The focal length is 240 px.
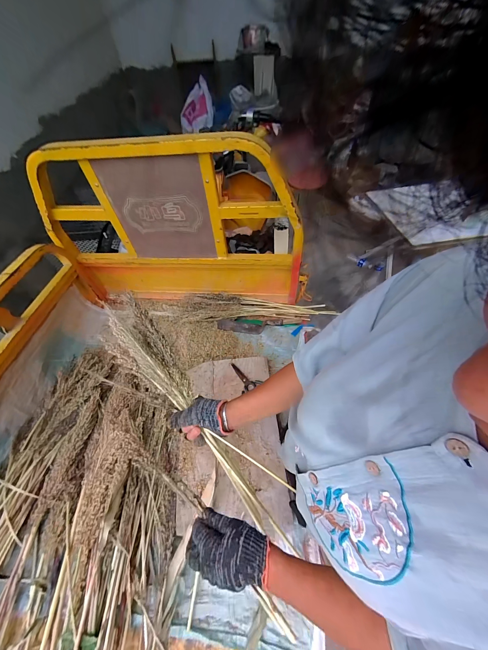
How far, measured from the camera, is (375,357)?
0.255 metres

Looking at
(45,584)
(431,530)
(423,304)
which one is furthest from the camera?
(45,584)

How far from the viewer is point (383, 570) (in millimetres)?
204

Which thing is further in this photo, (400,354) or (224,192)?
(224,192)

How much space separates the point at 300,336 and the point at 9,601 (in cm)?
108.0

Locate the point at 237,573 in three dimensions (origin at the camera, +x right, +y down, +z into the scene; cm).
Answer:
(-1.0, 34.6, 33.1)

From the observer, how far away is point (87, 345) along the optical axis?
102.6 cm

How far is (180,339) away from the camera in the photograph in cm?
100.1

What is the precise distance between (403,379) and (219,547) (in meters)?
0.345

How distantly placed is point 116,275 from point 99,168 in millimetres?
460

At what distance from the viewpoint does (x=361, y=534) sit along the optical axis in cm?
22.2

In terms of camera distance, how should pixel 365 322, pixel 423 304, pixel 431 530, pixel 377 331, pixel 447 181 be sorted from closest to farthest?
1. pixel 431 530
2. pixel 423 304
3. pixel 377 331
4. pixel 365 322
5. pixel 447 181

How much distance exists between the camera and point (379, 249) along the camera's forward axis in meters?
1.794

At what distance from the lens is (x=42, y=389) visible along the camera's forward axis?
2.855ft

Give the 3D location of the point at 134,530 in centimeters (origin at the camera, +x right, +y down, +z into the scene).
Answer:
(-28.2, 53.1, 61.5)

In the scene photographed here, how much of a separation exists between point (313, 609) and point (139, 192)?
98.2 centimetres

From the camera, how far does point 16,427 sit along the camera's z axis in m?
0.789

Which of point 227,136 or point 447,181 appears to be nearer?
point 227,136

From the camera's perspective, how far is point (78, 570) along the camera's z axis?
0.560m

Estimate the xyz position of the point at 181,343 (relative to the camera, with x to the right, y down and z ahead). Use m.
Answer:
(-0.260, 0.079, 0.990)

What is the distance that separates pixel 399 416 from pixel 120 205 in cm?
92.3

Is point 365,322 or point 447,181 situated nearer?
point 365,322

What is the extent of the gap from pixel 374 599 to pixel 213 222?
861 millimetres
